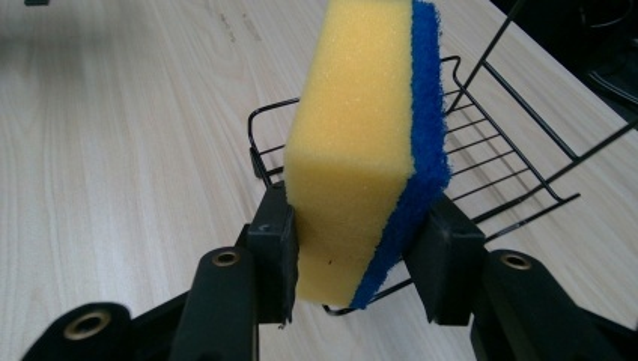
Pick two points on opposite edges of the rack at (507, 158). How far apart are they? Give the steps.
Physical size ≈ 19.0 cm
Edges: (447, 57), (577, 196)
Size in pixels = sqrt((577 - 447)^2 + (196 - 57)^2) = 190 px
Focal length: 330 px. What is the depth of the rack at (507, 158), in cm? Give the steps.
Distance = focal length * physical size / size in pixels = 330 * 19.0 / 190 = 33.0 cm
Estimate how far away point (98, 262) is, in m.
0.23
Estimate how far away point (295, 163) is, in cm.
6.6
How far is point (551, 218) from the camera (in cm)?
27.6
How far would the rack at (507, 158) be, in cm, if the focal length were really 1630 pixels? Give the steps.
Distance = focal length * physical size / size in pixels = 1630 * 19.0 / 190 = 163.0 cm
